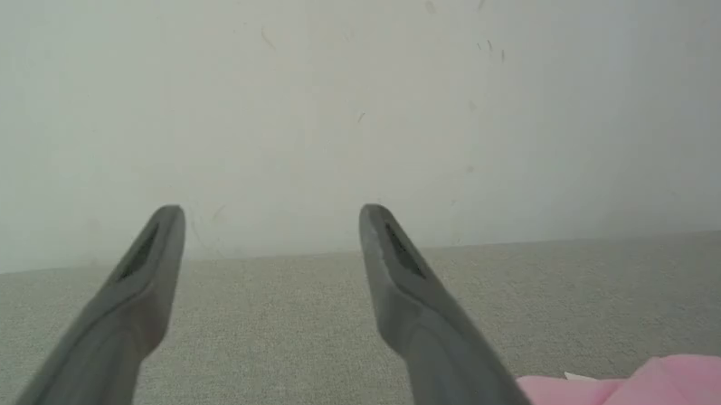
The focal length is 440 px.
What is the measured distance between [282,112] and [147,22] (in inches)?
7.87

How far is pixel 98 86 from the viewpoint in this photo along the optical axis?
0.512m

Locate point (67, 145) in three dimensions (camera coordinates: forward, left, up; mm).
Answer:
(534, 390, 76)

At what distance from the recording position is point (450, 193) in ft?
2.175

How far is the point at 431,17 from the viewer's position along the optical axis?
55.6 cm

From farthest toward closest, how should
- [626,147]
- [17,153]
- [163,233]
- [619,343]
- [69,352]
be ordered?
[626,147]
[17,153]
[619,343]
[163,233]
[69,352]

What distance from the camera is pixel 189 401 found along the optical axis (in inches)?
11.01

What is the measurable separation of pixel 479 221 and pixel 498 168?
84 millimetres

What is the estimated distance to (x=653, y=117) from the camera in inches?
26.18

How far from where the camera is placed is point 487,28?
574 mm

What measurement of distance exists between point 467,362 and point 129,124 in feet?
1.906

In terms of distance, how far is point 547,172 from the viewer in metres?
0.673

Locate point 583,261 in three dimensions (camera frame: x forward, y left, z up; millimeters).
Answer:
(482, -221, -59)

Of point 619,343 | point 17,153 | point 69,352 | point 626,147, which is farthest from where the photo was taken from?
point 626,147

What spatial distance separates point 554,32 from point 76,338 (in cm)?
64.5

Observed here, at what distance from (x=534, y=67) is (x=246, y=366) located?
515 mm

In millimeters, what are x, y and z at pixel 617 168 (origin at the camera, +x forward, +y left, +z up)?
(689, -364, 50)

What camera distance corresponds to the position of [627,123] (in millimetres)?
662

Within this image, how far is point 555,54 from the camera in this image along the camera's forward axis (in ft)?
1.978

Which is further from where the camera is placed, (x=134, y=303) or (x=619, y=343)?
(x=619, y=343)

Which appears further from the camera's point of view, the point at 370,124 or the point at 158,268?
the point at 370,124

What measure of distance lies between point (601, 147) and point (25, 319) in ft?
2.403

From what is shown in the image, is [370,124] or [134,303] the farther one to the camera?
[370,124]
